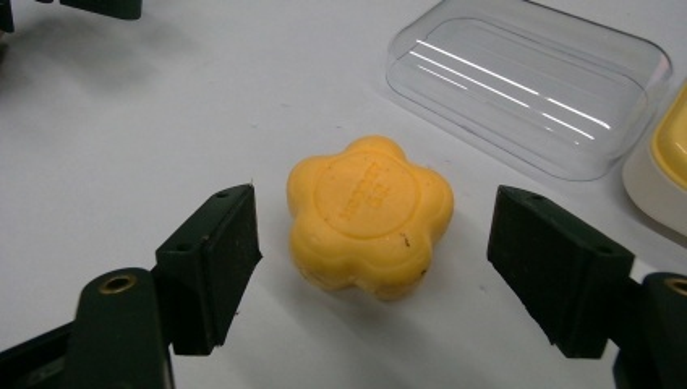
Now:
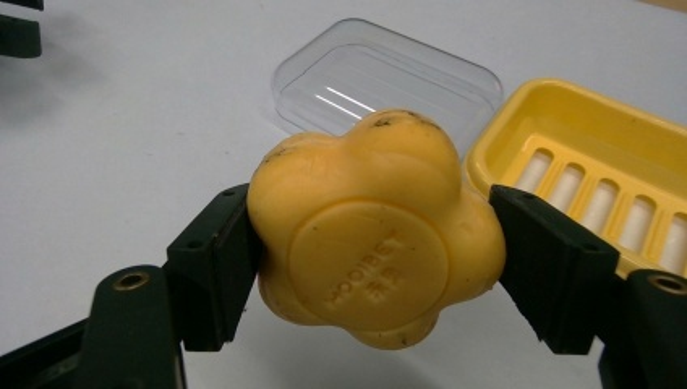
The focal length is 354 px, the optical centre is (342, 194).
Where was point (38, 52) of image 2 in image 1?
[137, 14]
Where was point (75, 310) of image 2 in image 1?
hidden
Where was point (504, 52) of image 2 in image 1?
[648, 29]
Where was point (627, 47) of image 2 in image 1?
out of view
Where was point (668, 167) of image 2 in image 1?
out of view
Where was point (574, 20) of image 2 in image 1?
out of view
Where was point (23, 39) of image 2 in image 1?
[126, 0]
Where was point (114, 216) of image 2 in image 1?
hidden
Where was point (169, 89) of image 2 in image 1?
[267, 59]
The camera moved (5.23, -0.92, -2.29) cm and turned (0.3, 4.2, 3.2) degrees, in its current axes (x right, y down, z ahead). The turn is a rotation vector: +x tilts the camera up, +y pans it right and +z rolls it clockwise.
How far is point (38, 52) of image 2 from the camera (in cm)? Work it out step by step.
Match in image 1: (137, 14)
Lens distortion: small
Corrected for the turn = (137, 14) rotated by (-0.3, -4.2, -3.2) degrees = (91, 21)
Disparity in x = 91 - 38 = 53 px
Pixels from centre = 91 - 342 = -251 px
Depth = (focal length × move right - pixels from centre × move ahead) / disparity = (354 × 5.23 - (-251) × (-2.29)) / 53 = (1851.42 - 574.79) / 53 = 1276.63 / 53 = 24.1 cm
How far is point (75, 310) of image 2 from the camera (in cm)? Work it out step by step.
Match in image 1: hidden, so can't triangulate
Estimated depth ≈ 16.3 cm
